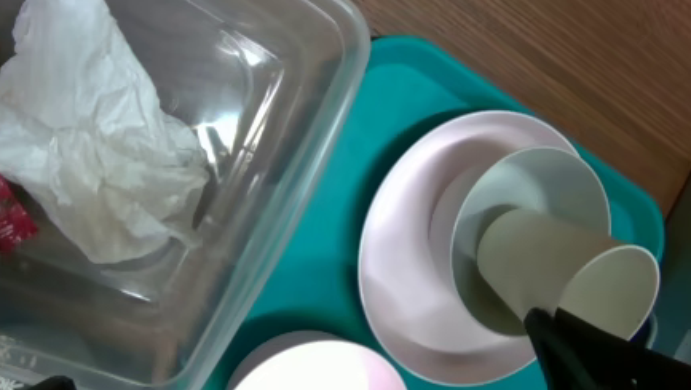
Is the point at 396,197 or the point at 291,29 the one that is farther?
the point at 396,197

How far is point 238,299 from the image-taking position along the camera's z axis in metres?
0.209

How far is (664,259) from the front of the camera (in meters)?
0.416

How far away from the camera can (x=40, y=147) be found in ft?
0.745

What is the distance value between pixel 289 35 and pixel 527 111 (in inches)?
6.52

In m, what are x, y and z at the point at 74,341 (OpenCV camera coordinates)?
(-0.145, 0.078, 0.267)

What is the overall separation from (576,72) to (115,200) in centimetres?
31.8

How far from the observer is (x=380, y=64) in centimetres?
31.9

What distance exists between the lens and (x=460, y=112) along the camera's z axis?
344 millimetres

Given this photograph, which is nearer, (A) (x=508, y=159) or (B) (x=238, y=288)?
(B) (x=238, y=288)

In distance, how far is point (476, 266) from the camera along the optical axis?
1.128 feet

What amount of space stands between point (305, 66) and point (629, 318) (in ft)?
0.765

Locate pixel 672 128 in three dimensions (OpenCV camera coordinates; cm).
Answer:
(25.9, -5.2, 41.7)

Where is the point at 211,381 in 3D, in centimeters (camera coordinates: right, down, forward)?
(-8.3, 11.4, 31.1)

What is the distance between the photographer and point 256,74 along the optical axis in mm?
299

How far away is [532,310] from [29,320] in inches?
10.48

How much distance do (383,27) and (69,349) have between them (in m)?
0.254

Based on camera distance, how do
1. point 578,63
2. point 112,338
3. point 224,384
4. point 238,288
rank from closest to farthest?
point 238,288, point 112,338, point 224,384, point 578,63

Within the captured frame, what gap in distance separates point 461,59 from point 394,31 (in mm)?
51

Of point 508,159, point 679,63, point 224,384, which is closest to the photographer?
point 224,384

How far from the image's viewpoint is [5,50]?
25.4 centimetres

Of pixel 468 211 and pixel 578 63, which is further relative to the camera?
pixel 578 63

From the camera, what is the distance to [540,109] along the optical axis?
1.218 feet
